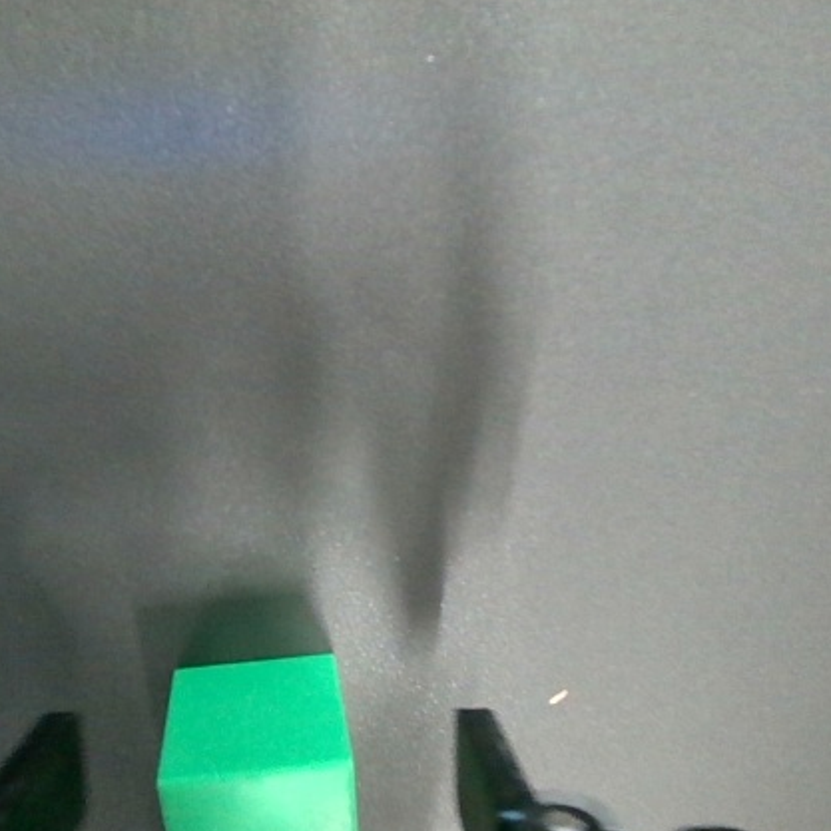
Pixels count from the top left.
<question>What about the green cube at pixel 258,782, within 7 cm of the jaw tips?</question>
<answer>yep</answer>
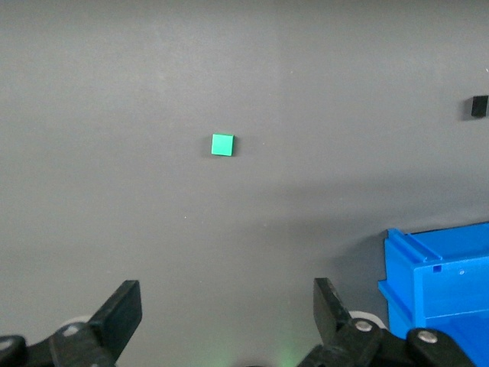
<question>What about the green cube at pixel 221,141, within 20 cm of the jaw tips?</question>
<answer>nope</answer>
